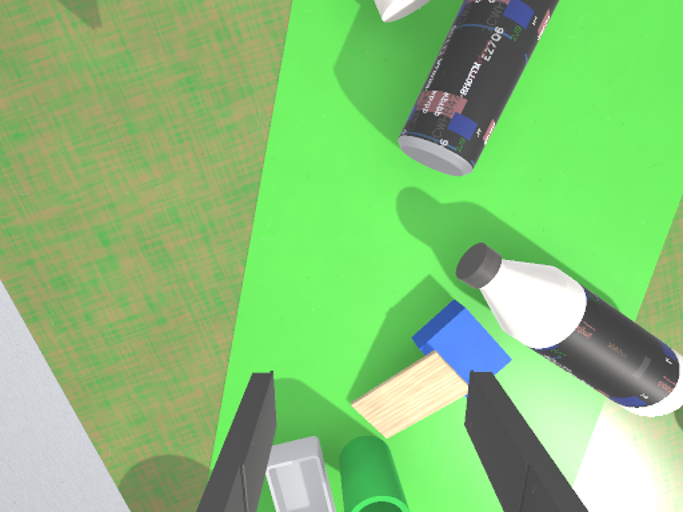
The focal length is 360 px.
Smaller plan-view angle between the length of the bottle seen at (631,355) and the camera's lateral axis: 33°
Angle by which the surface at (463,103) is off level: 12°
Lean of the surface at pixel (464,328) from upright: 90°
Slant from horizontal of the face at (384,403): 16°
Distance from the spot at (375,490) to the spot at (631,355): 198 millimeters
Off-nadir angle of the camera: 12°
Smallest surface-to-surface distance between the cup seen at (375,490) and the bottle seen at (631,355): 135 millimeters
